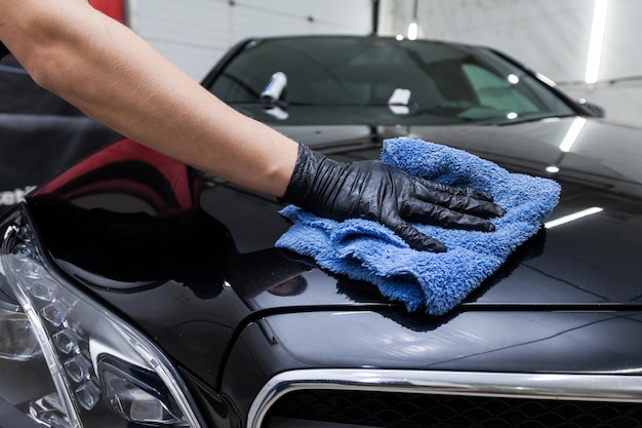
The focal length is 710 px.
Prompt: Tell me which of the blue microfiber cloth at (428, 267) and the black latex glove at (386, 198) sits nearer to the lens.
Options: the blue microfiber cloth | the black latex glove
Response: the blue microfiber cloth

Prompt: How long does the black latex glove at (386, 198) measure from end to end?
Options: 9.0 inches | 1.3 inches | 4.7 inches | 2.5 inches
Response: 9.0 inches

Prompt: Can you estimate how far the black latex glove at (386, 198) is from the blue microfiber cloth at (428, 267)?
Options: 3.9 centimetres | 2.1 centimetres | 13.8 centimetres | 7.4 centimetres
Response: 13.8 centimetres

